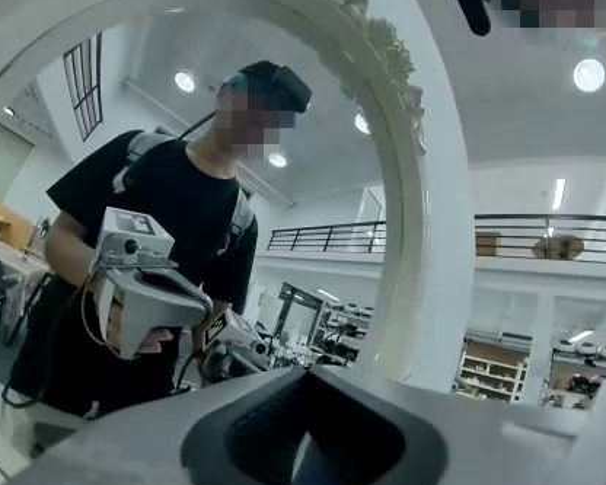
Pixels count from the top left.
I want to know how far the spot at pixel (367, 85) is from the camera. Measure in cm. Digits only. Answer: 28.2
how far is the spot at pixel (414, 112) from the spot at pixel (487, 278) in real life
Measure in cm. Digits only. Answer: 392.6
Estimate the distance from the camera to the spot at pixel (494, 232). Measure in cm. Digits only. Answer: 313.2
